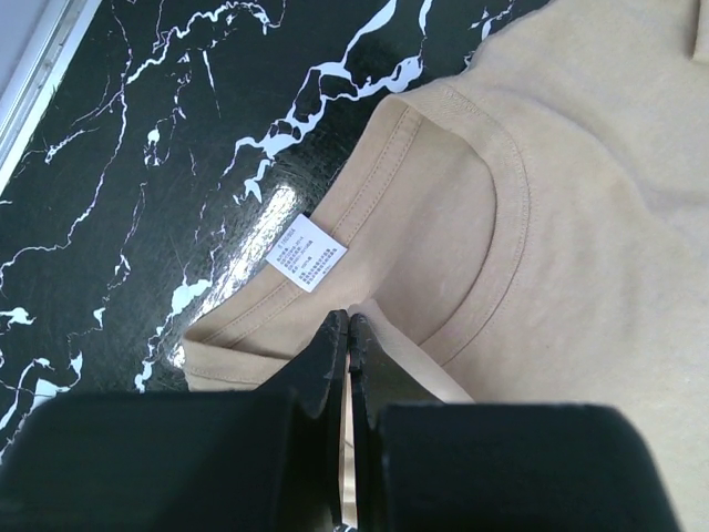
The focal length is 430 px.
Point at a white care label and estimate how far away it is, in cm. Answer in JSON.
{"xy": [306, 252], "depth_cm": 22.3}
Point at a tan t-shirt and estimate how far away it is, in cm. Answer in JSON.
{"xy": [517, 202], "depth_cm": 22.0}
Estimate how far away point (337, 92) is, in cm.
21.4
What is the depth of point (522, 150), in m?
0.213
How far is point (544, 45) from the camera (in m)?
0.204
